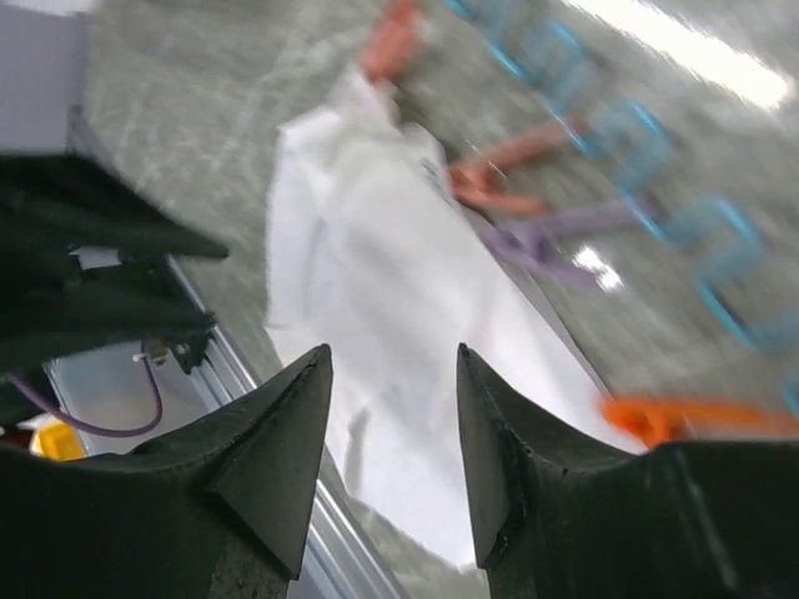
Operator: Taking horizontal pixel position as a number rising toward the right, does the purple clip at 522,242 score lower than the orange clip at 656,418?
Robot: Yes
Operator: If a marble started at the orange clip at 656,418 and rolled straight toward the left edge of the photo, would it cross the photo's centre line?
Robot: Yes
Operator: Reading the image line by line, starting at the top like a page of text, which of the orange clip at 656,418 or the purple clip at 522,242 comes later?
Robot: The orange clip
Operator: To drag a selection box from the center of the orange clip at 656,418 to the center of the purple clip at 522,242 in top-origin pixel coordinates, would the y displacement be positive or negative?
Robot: Negative
